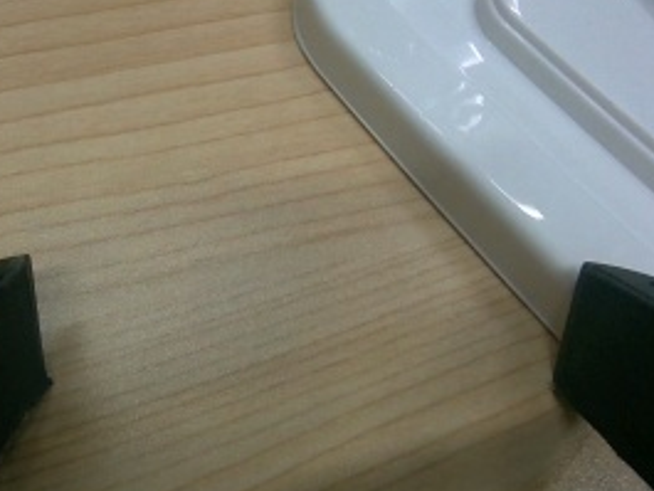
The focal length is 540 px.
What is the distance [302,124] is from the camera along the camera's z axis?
0.408 ft

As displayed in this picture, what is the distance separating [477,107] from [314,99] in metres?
0.036

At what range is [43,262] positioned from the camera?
102 millimetres

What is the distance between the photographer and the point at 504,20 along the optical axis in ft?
0.445

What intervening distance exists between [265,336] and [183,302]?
17 mm

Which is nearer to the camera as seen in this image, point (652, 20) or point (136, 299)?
point (136, 299)

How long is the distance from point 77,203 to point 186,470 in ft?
0.194

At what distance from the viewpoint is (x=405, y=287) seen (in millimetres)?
110

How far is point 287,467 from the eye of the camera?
0.301ft

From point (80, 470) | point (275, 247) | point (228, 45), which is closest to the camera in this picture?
point (80, 470)

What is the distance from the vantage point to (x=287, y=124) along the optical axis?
0.406 ft

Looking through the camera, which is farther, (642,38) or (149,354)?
(642,38)

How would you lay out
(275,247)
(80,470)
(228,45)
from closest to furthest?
(80,470)
(275,247)
(228,45)

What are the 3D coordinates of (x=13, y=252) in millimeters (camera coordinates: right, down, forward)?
(-64, 1, 102)

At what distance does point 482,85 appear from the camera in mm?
130

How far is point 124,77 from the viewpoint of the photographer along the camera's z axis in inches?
4.87

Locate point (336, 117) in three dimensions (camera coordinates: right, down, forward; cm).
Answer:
(0.2, -3.0, 12.6)

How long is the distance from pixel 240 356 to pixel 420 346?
34 millimetres

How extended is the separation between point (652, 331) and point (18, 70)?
0.135 m

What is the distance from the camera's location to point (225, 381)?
9.7 cm

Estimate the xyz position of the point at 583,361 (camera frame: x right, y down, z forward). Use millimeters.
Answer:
(38, 18, 86)

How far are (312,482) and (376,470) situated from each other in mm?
11

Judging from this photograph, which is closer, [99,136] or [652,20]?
[99,136]
